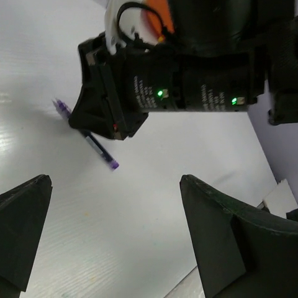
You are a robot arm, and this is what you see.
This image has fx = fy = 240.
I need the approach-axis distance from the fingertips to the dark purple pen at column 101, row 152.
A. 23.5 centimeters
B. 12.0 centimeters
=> B.
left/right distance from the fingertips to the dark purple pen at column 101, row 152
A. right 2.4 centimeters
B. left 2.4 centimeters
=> B.
